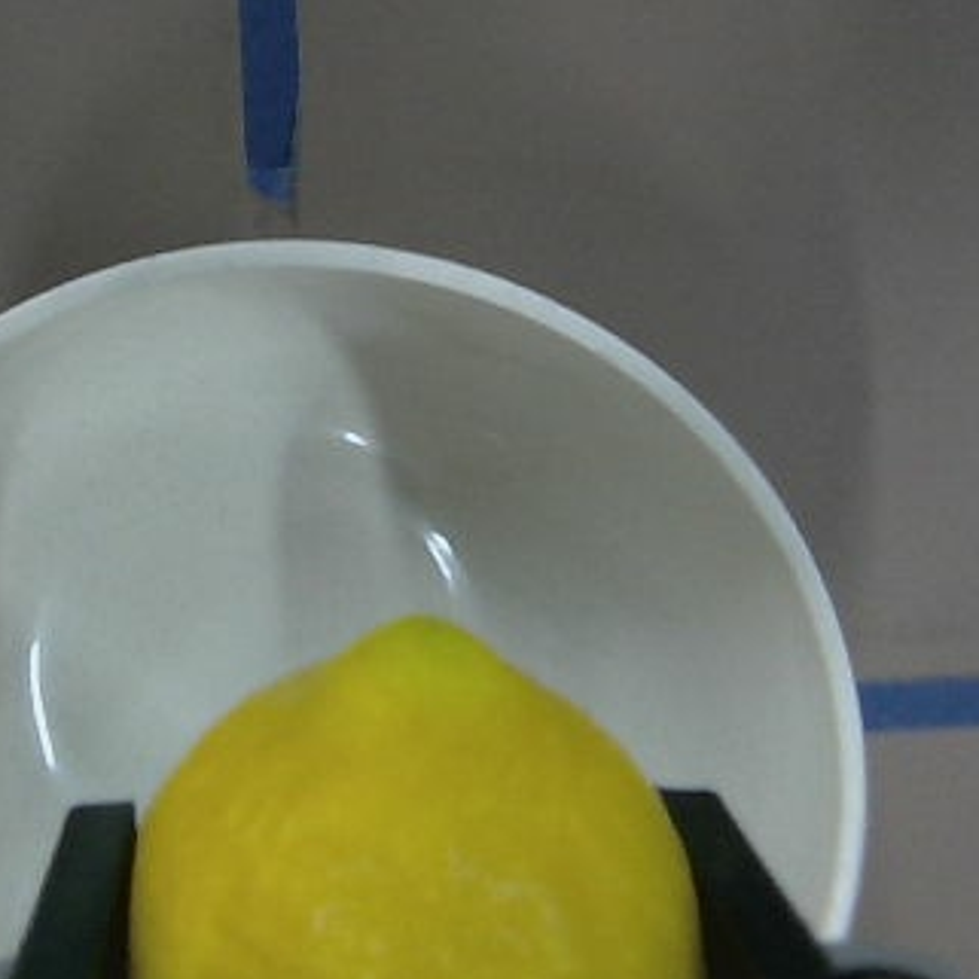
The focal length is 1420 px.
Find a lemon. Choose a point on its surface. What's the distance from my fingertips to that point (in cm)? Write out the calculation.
Where the fingertips would meet: at (388, 870), depth ~ 16.0 cm
Lemon: at (416, 879), depth ~ 12.3 cm
Ahead = object depth - fingertip depth = 12.3 - 16.0 = -3.7 cm
Right of the fingertips ~ 0.0 cm
Down from the fingertips ~ -1.3 cm
Straight-line distance = sqrt(ahead**2 + right**2 + down**2) = sqrt((-3.7)**2 + 0.0**2 + (-1.3)**2) = 3.9 cm
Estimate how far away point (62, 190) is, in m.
0.246
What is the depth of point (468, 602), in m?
0.253
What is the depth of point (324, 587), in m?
0.251
